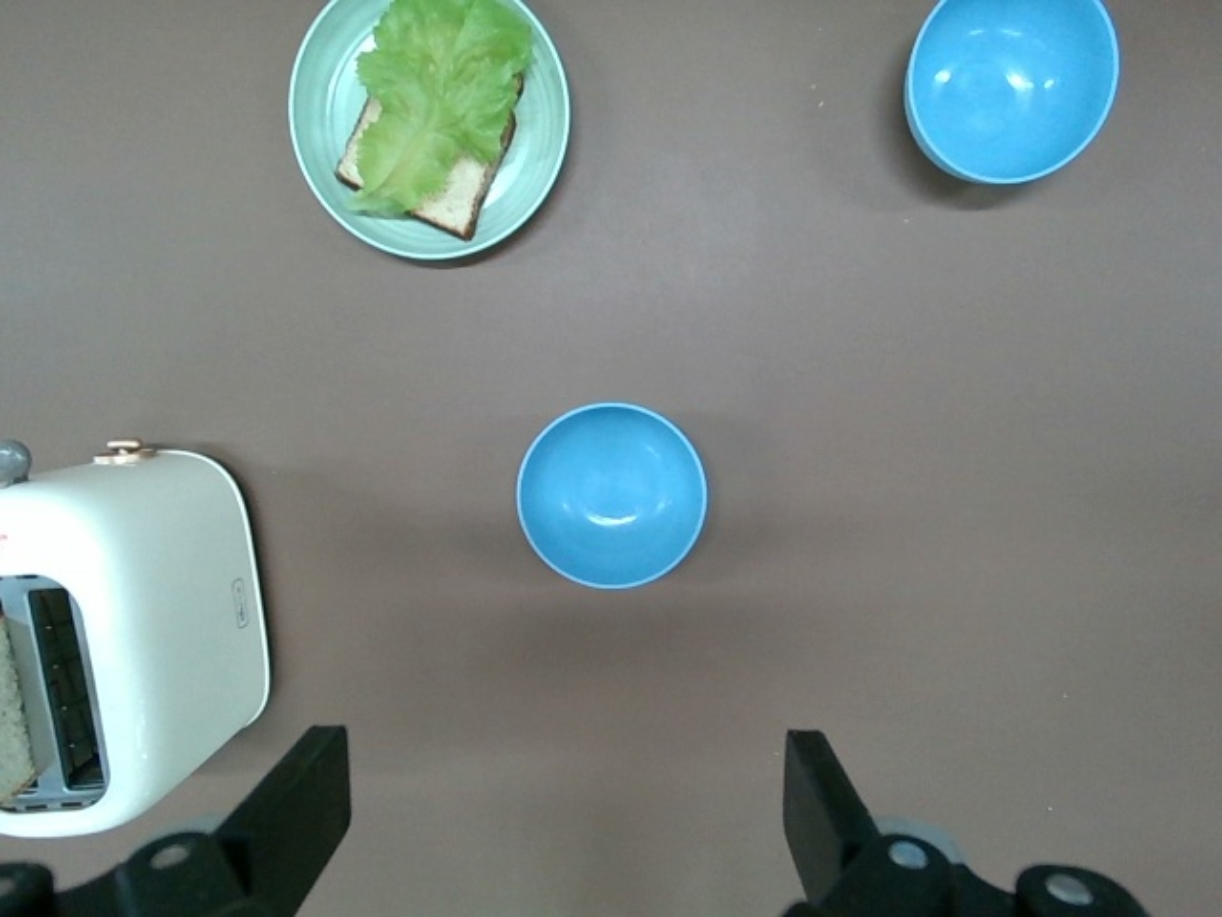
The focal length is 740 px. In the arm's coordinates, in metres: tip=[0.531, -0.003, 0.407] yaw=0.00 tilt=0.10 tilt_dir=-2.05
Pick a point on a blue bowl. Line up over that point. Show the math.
Blue bowl: at (613, 491)
Spot straight below the gripper: (626, 457)
Offset right in the image ≈ -0.010 m
Offset up in the image ≈ -0.026 m
Image right, in the arm's axes = (cos(yaw), sin(yaw)) = (cos(0.00), sin(0.00)) = (1.000, 0.000)
Image up, in the arm's axes = (-sin(yaw), cos(yaw)) = (0.000, 1.000)
Move = offset right × image right + offset up × image up = -0.010 × (1.000, 0.000) + (-0.026) × (0.000, 1.000) = (-0.010, -0.026) m
Goal = tip + move = (0.531, -0.003) + (-0.010, -0.026) = (0.521, -0.029) m
Distance to move = √((-0.010)² + (-0.026)²) = 0.028 m
Lined up before the move (within 0.02 m)? 0.028 ≥ 0.02, so no
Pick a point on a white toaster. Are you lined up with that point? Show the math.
White toaster: at (128, 577)
Spot straight below the gripper: (626, 457)
Offset right in the image ≈ -0.293 m
Offset up in the image ≈ -0.045 m
Image right, in the arm's axes = (cos(yaw), sin(yaw)) = (cos(0.00), sin(0.00)) = (1.000, 0.000)
Image up, in the arm's axes = (-sin(yaw), cos(yaw)) = (0.000, 1.000)
Move = offset right × image right + offset up × image up = -0.293 × (1.000, 0.000) + (-0.045) × (0.000, 1.000) = (-0.293, -0.045) m
Goal = tip + move = (0.531, -0.003) + (-0.293, -0.045) = (0.238, -0.048) m
Distance to move = √((-0.293)² + (-0.045)²) = 0.296 m
Lined up (within 0.02 m)? 0.296 ≥ 0.02, so no
